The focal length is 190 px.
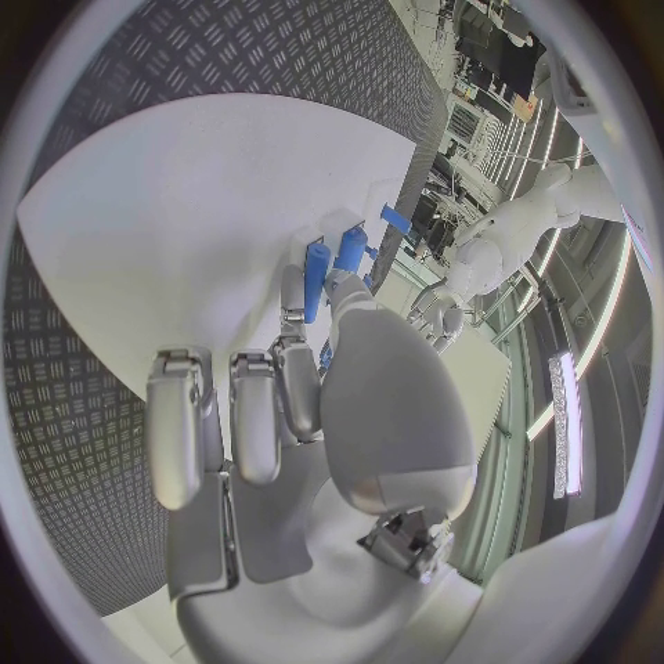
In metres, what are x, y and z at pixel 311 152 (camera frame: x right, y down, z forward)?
(-0.008, -0.082, 0.089)

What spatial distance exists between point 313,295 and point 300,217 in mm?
43

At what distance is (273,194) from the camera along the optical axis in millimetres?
85

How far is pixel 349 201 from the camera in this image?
15.2cm

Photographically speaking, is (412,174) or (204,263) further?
(412,174)

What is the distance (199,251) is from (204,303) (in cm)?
2.3

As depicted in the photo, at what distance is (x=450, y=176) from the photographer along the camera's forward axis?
52.5 centimetres

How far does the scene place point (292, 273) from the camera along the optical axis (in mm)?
122

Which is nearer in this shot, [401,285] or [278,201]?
[278,201]

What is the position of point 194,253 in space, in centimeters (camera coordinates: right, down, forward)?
(-5.6, -2.6, 6.6)

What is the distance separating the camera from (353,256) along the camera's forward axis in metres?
0.145

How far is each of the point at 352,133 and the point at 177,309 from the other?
0.142 metres

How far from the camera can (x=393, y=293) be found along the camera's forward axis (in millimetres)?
1198

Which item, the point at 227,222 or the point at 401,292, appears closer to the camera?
the point at 227,222

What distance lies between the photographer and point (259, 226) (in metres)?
0.089

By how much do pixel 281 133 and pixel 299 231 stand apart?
55 millimetres

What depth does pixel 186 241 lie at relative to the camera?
0.060 metres

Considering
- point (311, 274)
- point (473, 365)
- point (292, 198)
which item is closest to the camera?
point (292, 198)

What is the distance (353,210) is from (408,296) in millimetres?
1149

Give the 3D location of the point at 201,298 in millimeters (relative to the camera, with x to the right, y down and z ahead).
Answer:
(-61, -13, 79)

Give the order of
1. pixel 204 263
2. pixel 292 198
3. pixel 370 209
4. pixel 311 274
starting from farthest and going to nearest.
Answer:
1. pixel 370 209
2. pixel 311 274
3. pixel 292 198
4. pixel 204 263

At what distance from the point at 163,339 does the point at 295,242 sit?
0.089m

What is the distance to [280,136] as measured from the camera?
0.226 ft
